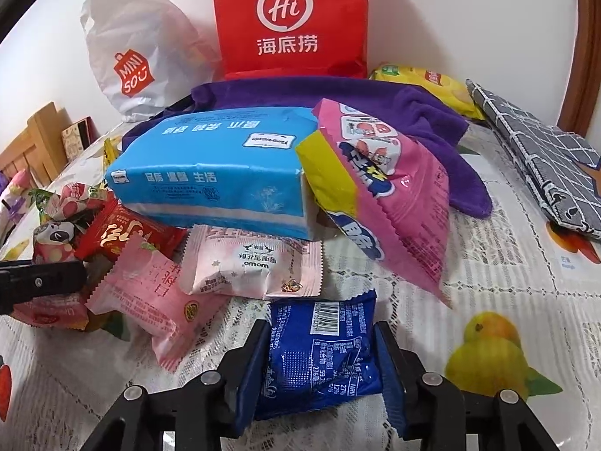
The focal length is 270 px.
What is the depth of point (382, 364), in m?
0.093
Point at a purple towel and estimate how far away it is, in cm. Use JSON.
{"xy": [416, 113], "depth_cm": 22.0}
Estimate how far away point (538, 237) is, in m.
0.164
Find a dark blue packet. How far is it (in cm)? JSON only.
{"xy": [322, 362], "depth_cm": 9.5}
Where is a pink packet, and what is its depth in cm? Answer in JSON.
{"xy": [223, 260], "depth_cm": 12.5}
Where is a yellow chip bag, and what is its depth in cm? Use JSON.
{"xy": [447, 89], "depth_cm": 31.7}
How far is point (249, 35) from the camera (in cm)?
28.7
